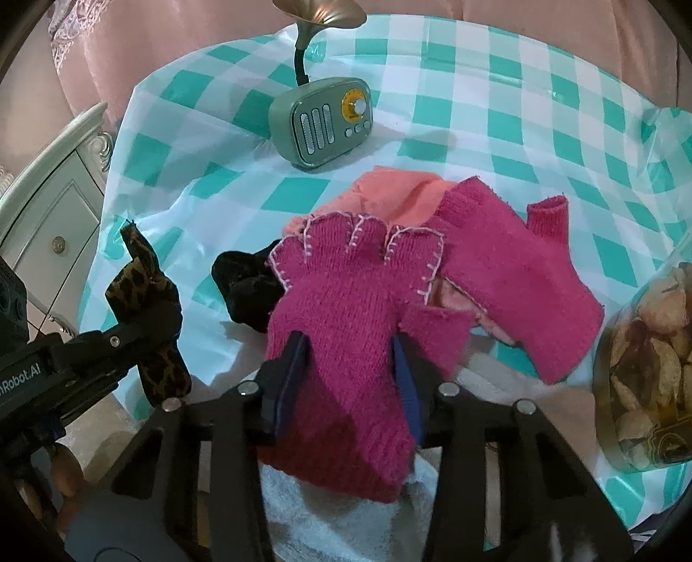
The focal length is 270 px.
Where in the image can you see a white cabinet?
(52, 208)

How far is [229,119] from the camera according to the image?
0.266 meters

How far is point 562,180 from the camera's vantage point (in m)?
0.235

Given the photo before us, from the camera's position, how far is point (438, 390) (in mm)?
74

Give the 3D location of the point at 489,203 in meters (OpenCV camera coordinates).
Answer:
(0.101, -0.048, 0.171)

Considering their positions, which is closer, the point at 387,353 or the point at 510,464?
the point at 510,464

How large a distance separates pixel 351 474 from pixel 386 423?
2.7 cm

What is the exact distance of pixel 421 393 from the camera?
0.075 m

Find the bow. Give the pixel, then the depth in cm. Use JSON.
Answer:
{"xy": [136, 285], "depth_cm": 9.3}

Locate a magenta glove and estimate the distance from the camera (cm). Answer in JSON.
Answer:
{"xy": [346, 303], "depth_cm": 12.8}

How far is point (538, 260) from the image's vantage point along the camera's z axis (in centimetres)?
14.0

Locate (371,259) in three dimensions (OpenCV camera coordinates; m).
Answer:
(0.012, -0.006, 0.146)

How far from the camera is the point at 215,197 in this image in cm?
25.2

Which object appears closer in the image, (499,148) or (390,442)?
(390,442)

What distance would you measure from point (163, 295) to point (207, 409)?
71 millimetres

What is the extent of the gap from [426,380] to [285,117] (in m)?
0.246

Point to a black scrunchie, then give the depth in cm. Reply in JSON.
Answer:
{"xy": [247, 285], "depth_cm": 15.6}

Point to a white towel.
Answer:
(337,510)

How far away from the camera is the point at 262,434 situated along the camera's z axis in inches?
2.48

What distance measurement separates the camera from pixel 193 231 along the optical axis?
222 mm

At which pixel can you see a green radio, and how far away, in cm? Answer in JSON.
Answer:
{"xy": [325, 126], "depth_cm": 25.1}

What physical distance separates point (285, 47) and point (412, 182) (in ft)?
1.286

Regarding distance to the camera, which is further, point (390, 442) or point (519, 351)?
point (519, 351)
